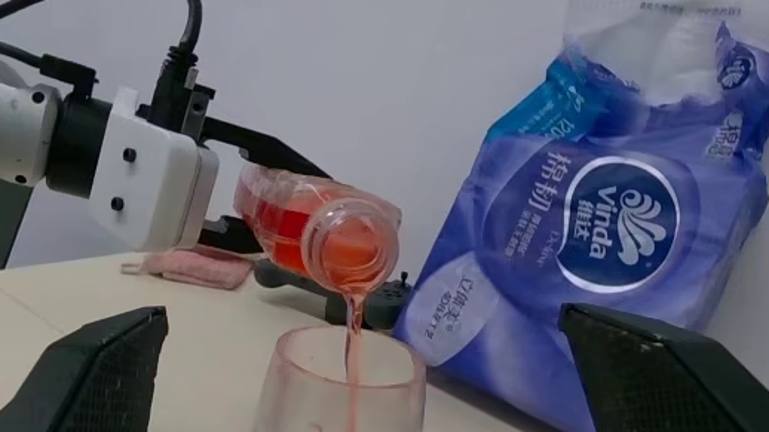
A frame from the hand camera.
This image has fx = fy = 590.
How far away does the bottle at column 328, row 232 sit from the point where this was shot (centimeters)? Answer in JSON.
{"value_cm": 25.4}
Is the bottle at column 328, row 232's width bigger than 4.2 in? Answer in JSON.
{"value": false}
